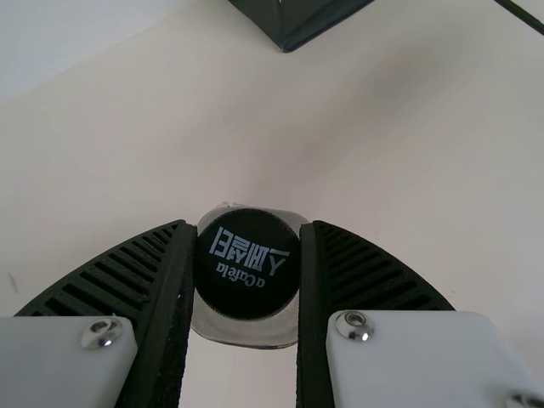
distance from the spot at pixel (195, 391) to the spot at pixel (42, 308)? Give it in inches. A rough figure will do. Roughly 9 inches.
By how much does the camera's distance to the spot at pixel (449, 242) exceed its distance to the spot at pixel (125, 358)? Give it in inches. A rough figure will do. Just about 10 inches.
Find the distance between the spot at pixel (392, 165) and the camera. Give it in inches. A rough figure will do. That's 14 inches.
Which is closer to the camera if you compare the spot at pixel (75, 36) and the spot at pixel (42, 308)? the spot at pixel (42, 308)
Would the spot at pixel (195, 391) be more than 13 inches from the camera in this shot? No
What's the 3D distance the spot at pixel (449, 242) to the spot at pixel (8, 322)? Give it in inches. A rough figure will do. Roughly 13 inches.
